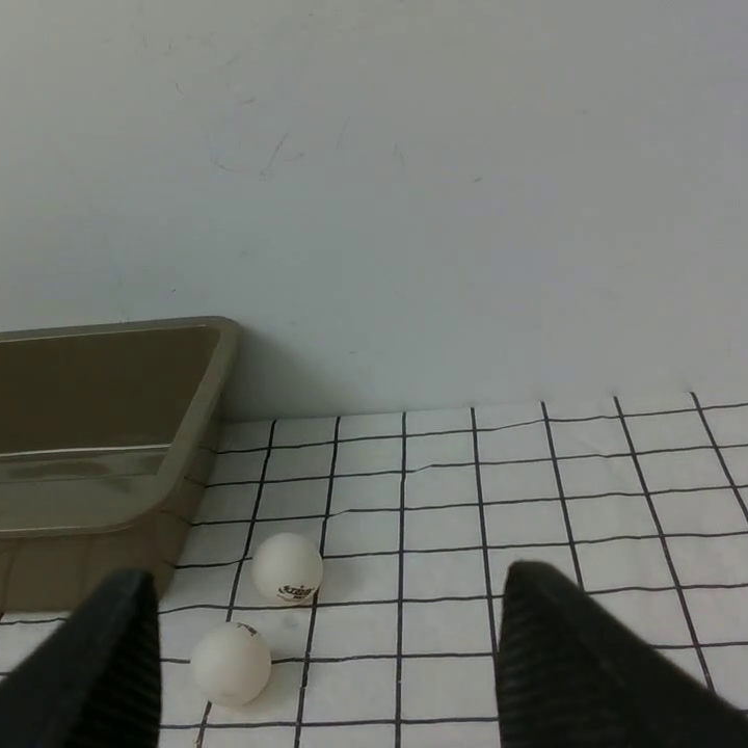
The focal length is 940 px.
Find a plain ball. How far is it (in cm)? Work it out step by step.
Pixel: (231, 652)
Endpoints: (199, 689), (263, 641)
Size in pixels = √((263 - 199)² + (689 - 641)²) = 80 px
Real size ≈ 3.9 cm
Distance from the camera = focal length · real size / size in pixels = 940 · 3.9 / 80 = 45.8 cm
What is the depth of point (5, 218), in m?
0.659
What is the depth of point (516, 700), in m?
0.108
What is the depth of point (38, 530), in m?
0.497
